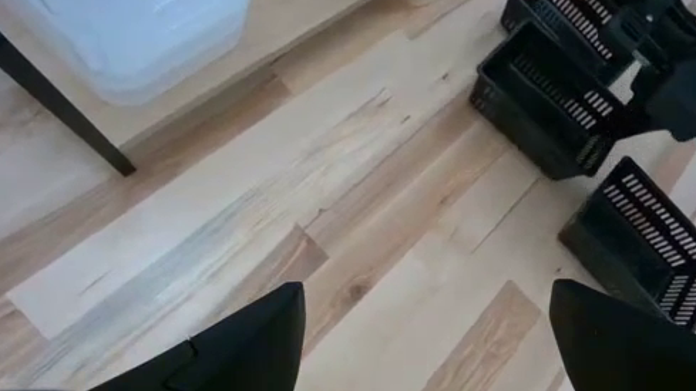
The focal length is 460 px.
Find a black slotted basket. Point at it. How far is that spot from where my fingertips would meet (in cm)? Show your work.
Where the fingertips would meet: at (428, 303), depth: about 11.0 cm
Black slotted basket: at (538, 95), depth: about 52.3 cm
Ahead = object depth - fingertip depth = 52.3 - 11.0 = 41.3 cm
Right of the fingertips: about 16.4 cm
Down from the fingertips: about -16.3 cm
Distance = sqrt(ahead^2 + right^2 + down^2) = sqrt(41.3^2 + 16.4^2 + (-16.3)^2) = 47.3 cm
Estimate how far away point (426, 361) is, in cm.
39.1
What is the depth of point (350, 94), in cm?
44.9
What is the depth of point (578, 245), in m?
0.464
